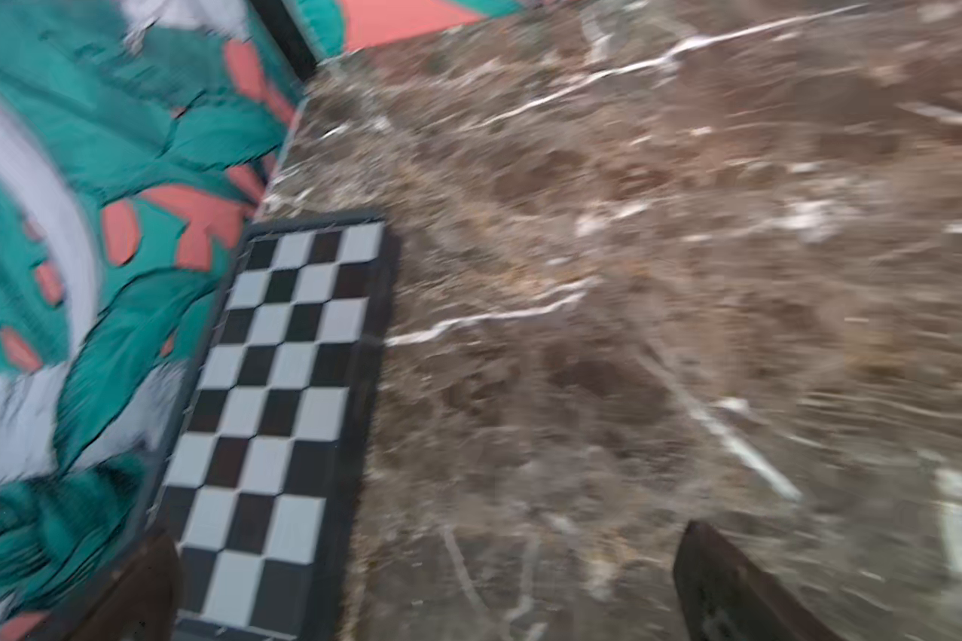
1. Fingertips to the black-and-white chessboard at (266,456): how far (mm)? A rough figure will do. Tell me briefly.
212 millimetres away.
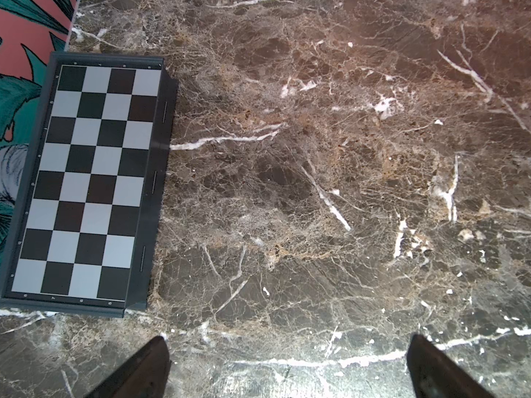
2. Fingertips to the black-and-white checkerboard at (77,248): how far (mm)? A rough figure will do. Tell me briefly.
241 millimetres away.
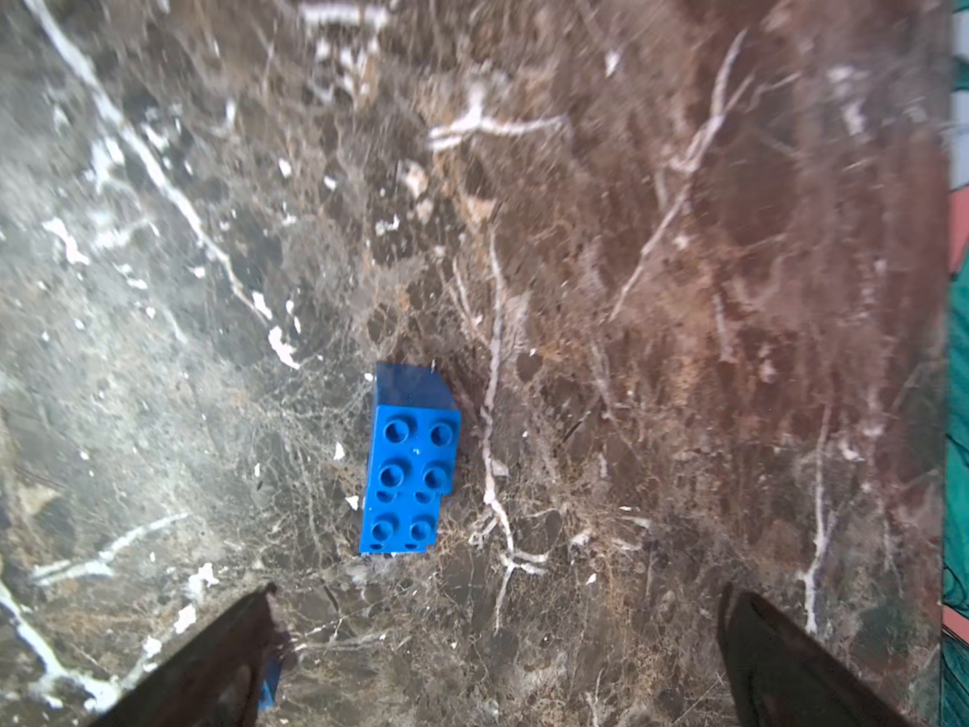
3. Fingertips to the small blue lego brick at (416,411): how far (mm)? A rough figure will do. Tell me briefly.
83 millimetres away.
